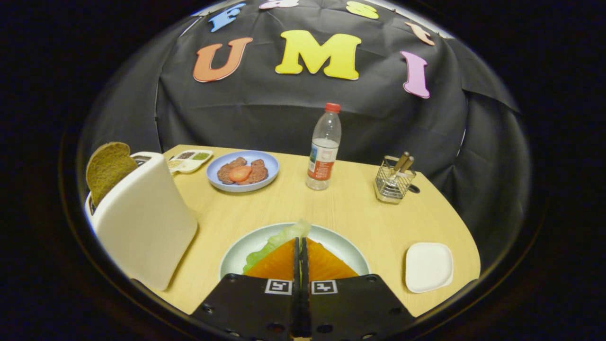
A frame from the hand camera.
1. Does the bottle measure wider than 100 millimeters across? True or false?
False
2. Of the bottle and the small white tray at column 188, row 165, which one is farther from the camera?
The small white tray
